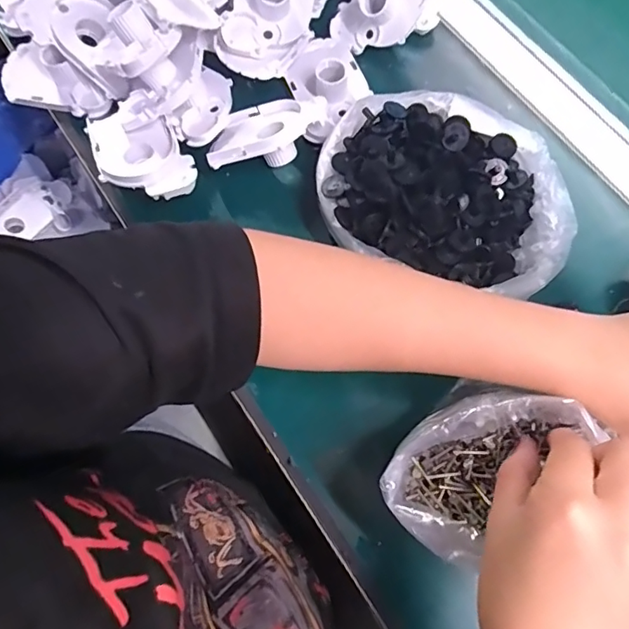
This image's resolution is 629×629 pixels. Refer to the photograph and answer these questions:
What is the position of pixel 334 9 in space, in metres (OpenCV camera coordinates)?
(0.018, -0.276, 0.453)

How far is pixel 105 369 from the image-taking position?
220mm

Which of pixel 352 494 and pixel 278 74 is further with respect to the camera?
pixel 278 74

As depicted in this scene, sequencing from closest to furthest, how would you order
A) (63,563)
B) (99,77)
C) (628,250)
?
(63,563), (628,250), (99,77)

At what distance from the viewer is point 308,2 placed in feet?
1.375

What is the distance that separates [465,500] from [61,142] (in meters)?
0.757

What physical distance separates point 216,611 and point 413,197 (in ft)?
0.944

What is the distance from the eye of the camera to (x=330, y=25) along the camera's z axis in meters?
0.453

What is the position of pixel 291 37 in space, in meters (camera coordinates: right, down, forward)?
(-0.019, -0.234, 0.425)

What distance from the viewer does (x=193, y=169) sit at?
0.401 metres

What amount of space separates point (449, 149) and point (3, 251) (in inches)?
11.91

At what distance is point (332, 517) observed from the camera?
35.0 cm

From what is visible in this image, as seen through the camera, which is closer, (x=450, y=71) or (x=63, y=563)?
(x=63, y=563)

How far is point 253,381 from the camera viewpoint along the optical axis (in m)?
0.376

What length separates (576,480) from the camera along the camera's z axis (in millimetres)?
211

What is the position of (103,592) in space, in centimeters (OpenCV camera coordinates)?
(-7.9, 10.4, 19.4)

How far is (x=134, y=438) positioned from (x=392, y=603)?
0.304 metres

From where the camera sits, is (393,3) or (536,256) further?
(393,3)

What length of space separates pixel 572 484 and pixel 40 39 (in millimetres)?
499

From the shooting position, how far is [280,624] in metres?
0.285

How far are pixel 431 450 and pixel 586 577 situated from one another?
0.102m

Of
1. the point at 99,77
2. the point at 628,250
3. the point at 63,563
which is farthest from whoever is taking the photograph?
the point at 99,77

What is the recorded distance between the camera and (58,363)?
208mm
